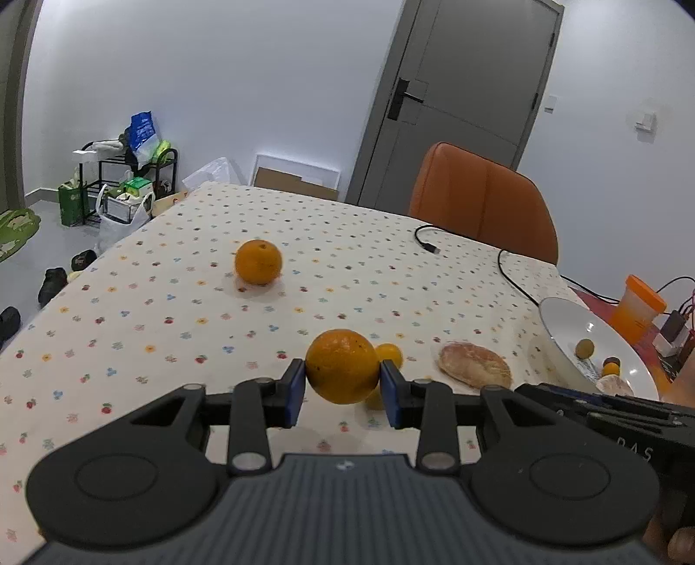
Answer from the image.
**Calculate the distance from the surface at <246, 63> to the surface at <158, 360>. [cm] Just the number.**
169.0

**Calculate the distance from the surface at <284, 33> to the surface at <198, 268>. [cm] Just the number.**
159.5

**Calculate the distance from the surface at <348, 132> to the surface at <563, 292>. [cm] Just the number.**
136.7

